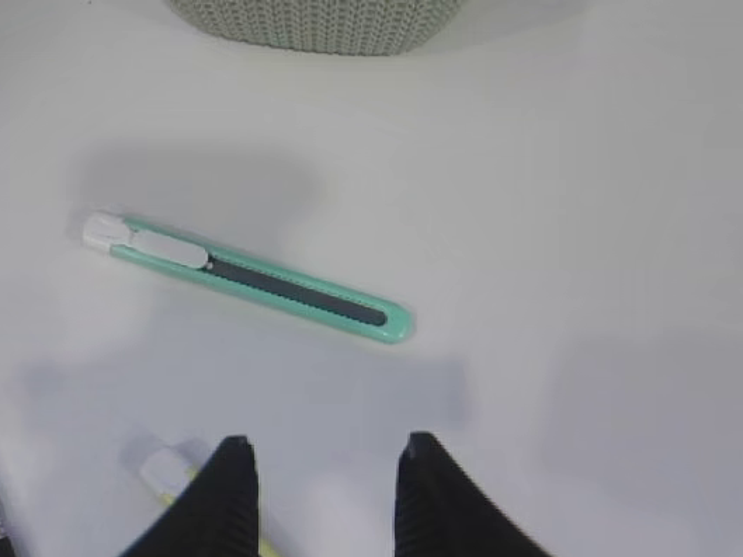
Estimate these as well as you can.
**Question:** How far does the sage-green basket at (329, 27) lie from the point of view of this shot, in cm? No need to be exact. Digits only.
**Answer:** 27

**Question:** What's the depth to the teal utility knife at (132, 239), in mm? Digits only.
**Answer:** 260

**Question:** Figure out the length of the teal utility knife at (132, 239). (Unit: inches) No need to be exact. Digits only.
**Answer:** 5

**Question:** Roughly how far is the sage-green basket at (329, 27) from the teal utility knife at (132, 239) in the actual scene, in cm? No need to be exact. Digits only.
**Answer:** 11

